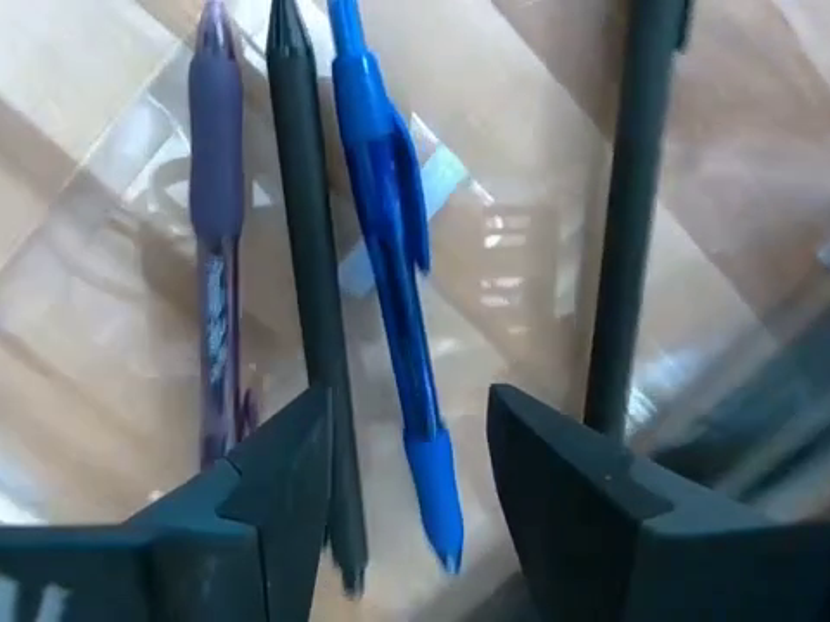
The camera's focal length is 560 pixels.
Reading the scene left to right like a line of text, which comes first, the blue pen near (388, 225) or the purple pen near (215, 225)? Answer in JSON. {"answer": "the purple pen"}
If a pointer landed on the purple pen near (215, 225) when it was meant for the blue pen near (388, 225), which direction would correct it, left or right? Answer in JSON. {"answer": "right"}
